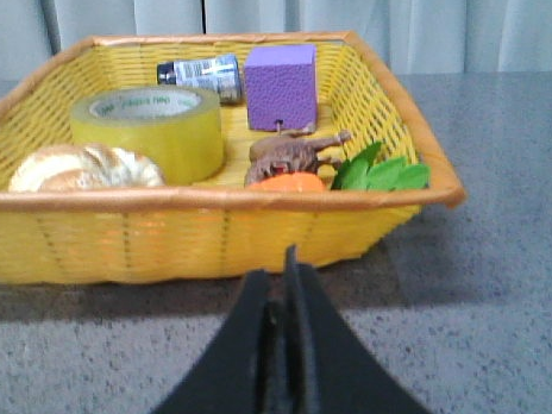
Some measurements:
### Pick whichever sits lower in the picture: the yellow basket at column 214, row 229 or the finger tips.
In the picture, the finger tips appear lower than the yellow basket at column 214, row 229.

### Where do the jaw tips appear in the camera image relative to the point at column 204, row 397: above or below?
In the camera image, the jaw tips are above the point at column 204, row 397.

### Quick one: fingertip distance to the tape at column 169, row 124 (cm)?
Around 29.4 cm, I'd say.

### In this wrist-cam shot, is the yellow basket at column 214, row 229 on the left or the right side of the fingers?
Left!

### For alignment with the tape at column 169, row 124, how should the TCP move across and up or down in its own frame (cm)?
Shift 7.3 cm left and 5.0 cm down.

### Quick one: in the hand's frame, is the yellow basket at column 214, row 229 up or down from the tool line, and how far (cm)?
Go 5.7 cm down.

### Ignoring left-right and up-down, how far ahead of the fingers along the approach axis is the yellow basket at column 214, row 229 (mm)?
Around 143 mm forward.

